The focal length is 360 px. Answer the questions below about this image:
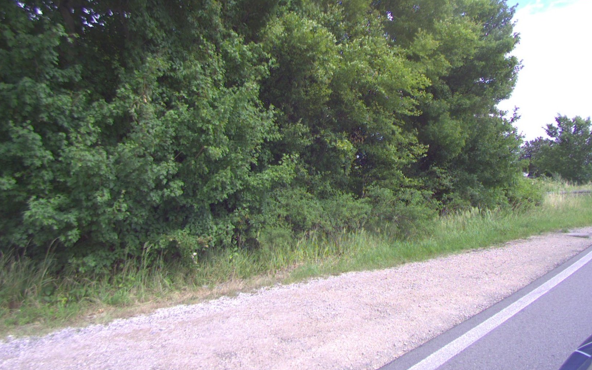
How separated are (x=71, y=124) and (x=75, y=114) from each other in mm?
155

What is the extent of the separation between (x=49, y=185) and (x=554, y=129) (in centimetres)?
4427

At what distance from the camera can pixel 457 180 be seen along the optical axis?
495 inches

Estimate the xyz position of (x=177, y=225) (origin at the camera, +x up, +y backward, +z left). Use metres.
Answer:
(-0.70, -6.49, 2.13)

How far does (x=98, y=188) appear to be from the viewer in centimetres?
480

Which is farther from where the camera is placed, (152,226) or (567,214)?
(567,214)

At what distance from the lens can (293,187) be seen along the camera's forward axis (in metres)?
9.77

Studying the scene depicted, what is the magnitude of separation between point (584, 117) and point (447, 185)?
106ft

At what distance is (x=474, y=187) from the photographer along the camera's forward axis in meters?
12.6

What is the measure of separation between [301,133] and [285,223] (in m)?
2.07

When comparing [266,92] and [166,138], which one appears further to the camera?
[266,92]

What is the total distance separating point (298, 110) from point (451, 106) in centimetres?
603

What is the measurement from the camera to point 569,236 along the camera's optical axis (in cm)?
922

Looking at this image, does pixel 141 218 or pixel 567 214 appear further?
pixel 567 214

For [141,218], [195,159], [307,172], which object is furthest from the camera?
[307,172]

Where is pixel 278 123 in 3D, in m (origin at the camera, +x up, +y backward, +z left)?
(1.32, -8.00, 0.39)

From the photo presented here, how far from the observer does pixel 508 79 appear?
49.0 ft

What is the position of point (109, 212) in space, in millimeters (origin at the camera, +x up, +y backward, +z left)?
(-351, -4847, 2490)

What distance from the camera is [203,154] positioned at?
580cm

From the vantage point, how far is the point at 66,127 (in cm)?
503

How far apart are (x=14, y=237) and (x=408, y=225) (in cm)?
785

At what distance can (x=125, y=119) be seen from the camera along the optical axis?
21.4ft

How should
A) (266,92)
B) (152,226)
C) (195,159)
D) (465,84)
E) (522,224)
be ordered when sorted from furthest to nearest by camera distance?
1. (465,84)
2. (522,224)
3. (266,92)
4. (152,226)
5. (195,159)
